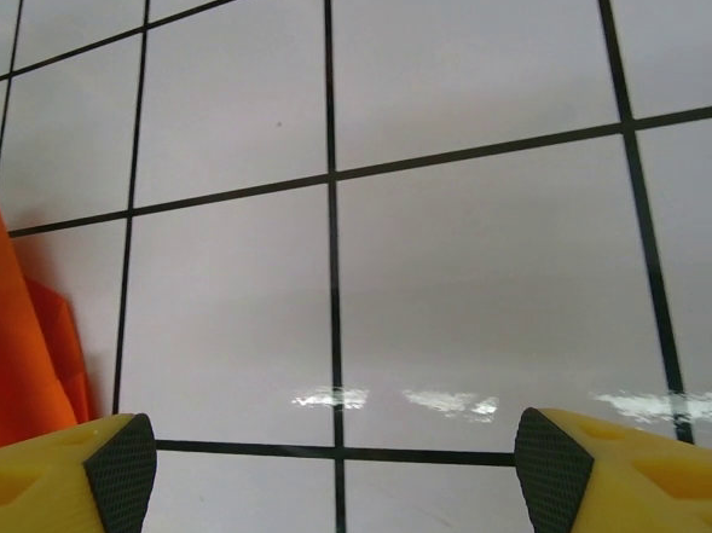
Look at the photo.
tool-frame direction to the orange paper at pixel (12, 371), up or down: down
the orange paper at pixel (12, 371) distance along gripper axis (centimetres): 9.9
